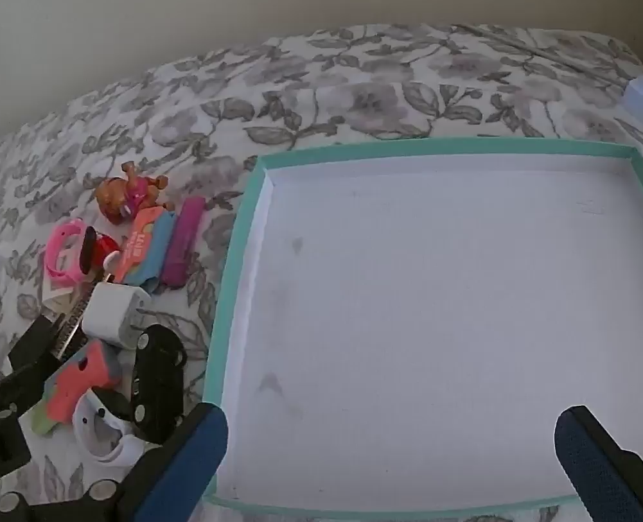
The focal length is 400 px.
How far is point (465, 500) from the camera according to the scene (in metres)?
0.16

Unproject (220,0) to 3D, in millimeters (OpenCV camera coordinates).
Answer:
(-163, -378, 474)

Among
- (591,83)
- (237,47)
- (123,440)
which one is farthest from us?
(237,47)

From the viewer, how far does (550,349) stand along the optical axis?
18.8 centimetres

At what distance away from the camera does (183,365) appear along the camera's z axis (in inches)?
9.39

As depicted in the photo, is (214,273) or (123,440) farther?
(214,273)

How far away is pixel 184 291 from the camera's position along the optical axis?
0.897 ft

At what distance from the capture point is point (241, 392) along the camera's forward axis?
219 millimetres

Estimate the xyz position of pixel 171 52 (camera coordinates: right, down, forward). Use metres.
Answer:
(-0.254, -0.333, 0.543)

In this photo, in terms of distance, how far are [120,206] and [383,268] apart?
239 mm

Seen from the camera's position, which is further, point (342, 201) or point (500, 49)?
point (500, 49)

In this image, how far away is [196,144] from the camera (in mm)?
370

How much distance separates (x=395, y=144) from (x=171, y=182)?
20.7cm

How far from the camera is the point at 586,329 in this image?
188 millimetres

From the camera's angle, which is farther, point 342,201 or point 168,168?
point 168,168

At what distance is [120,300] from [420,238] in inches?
8.22

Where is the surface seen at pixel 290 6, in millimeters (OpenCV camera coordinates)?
(-59, -357, 475)

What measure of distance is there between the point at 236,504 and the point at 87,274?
0.21 meters

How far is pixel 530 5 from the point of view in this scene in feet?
1.33

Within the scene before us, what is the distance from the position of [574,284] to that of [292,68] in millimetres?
369

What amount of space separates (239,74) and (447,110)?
26.3 centimetres

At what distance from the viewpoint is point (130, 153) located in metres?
0.38

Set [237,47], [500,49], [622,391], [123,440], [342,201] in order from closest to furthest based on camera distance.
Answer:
[622,391] → [123,440] → [342,201] → [500,49] → [237,47]
